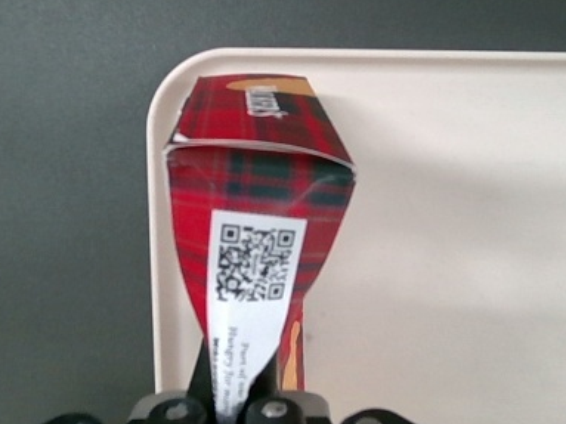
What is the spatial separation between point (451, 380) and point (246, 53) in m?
0.171

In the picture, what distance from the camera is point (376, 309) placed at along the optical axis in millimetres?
257

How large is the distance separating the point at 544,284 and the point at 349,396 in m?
0.100

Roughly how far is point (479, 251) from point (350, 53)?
0.102 meters

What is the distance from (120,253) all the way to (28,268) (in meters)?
0.041

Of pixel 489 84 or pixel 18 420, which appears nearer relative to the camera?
pixel 489 84

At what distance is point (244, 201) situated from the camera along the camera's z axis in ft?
0.429

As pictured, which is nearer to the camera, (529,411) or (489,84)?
(489,84)

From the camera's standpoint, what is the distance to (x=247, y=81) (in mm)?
202

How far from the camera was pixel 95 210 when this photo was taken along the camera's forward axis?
0.248 meters

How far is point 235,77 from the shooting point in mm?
208

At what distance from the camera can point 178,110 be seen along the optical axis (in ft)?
0.764

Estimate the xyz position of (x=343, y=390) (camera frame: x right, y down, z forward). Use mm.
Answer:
(27, 80, 265)

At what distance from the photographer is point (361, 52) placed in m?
0.232

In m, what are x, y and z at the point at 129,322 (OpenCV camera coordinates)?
(-0.069, 0.049, 0.259)

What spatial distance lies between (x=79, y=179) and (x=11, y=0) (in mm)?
79

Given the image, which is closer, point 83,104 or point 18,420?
point 83,104

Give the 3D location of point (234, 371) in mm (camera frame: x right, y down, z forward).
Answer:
(-11, 36, 132)

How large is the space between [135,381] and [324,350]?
0.087m

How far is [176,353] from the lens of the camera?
0.840ft

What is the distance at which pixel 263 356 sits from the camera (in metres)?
0.132
